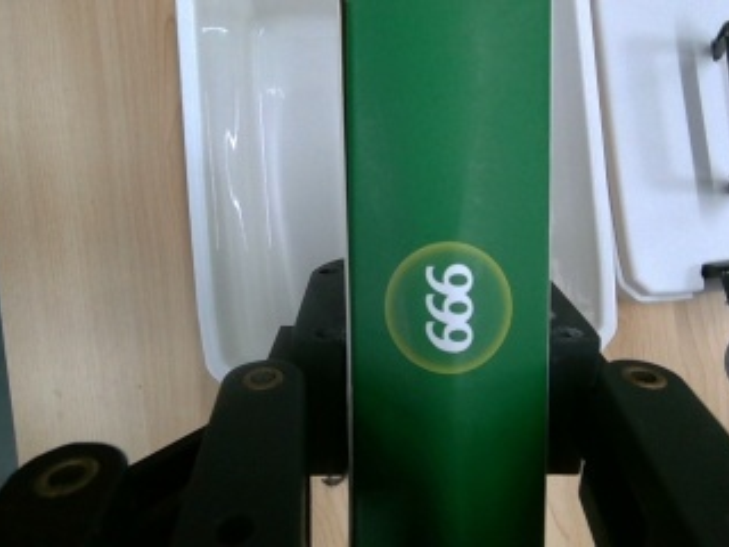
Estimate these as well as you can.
Report the depth value at the spot at column 80, row 153. Answer in centimeters. Answer in JSON.
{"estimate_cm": 32.6}
Is the spot at column 595, row 176 in front of the spot at column 634, row 181, as seen from the camera? Answer in JSON.
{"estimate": true}
What is the depth value of the spot at column 130, row 215, in centimeters? Answer in JSON.
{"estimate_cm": 32.7}
distance camera the spot at column 30, row 441
Answer in centimeters. Answer in JSON.
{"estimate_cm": 32.0}
Quick one: depth of the spot at column 579, row 94, in centimeters? Answer in JSON.
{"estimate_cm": 22.2}
